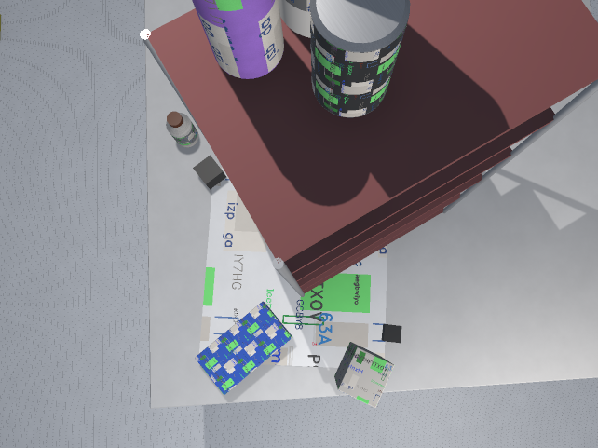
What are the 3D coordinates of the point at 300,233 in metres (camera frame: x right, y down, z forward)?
(0.001, 0.008, 0.440)

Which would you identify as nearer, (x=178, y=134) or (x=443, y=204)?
(x=443, y=204)

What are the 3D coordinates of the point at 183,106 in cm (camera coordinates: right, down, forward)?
(-25.8, -26.2, 119.0)

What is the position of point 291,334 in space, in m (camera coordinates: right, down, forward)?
(-0.016, 0.231, 1.086)

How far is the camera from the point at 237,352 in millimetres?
1051

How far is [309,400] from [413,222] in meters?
0.892

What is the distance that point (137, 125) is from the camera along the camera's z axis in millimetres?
1827

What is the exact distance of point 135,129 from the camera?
5.984ft

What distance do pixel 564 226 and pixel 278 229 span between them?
2.944 ft

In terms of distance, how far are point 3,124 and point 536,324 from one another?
1779 millimetres

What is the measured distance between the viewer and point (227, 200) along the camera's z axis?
114.8 centimetres

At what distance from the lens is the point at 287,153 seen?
1.484 feet

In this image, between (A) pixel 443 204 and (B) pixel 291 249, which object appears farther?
(A) pixel 443 204

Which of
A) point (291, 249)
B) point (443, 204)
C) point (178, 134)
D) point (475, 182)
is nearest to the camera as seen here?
point (291, 249)

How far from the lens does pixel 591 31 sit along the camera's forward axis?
462 mm

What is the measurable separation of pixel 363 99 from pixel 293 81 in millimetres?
78

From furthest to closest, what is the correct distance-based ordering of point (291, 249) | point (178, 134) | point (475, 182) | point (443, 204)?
1. point (178, 134)
2. point (443, 204)
3. point (475, 182)
4. point (291, 249)

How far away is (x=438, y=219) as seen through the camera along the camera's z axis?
3.692 ft

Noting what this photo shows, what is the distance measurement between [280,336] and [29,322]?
42.13 inches

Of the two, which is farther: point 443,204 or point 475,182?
point 443,204

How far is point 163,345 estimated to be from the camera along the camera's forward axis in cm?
110.1

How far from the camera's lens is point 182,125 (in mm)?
1085

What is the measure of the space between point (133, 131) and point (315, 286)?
1040 millimetres
